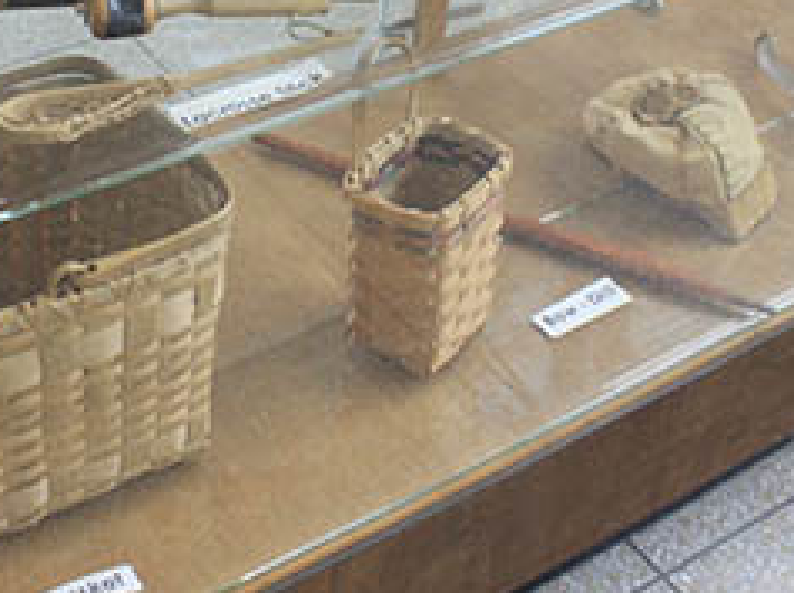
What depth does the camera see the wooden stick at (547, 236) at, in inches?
Approximately 83.2 inches.
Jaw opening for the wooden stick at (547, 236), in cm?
I'd estimate 2.0 centimeters.
